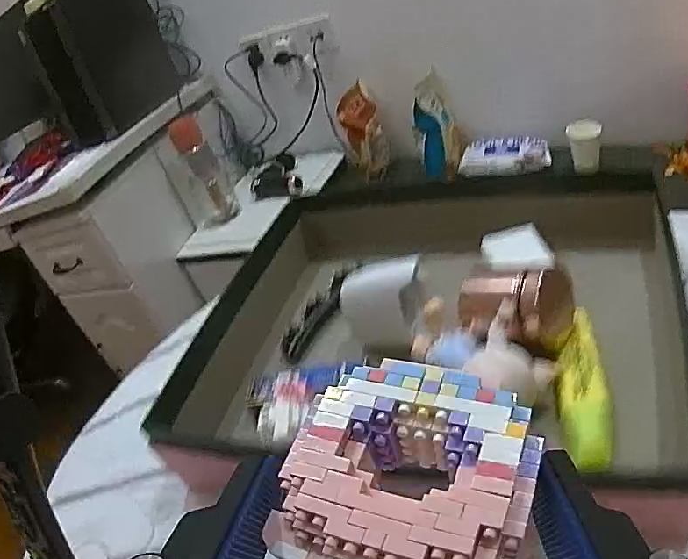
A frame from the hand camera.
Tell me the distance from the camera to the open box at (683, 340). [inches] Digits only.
9
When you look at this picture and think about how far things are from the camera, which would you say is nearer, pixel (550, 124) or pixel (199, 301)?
pixel (550, 124)
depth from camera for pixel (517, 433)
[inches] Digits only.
4
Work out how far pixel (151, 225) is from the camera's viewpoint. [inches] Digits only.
46
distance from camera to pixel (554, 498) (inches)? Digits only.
4
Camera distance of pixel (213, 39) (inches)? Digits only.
50
